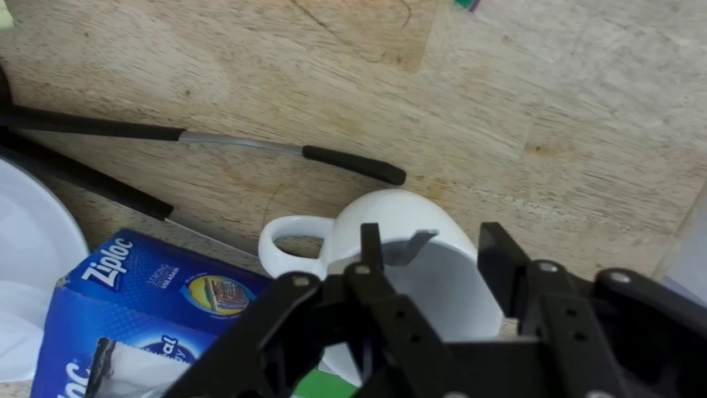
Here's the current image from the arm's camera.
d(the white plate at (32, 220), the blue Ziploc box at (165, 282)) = 10.6 centimetres
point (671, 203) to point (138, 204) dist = 37.5 centimetres
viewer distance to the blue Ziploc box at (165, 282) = 25.7 centimetres
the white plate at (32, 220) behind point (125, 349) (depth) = 3.7 centimetres
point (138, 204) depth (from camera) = 26.3 centimetres
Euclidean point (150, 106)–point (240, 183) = 7.5 centimetres
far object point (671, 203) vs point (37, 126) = point (671, 203)
